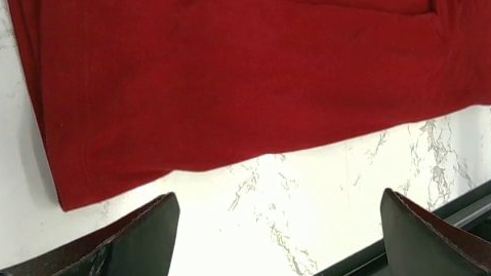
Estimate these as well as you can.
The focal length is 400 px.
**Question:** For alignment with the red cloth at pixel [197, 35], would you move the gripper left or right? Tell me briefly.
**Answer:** For alignment with the red cloth at pixel [197, 35], the direction of travel is left.

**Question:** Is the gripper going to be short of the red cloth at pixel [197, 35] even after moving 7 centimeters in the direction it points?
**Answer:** Yes

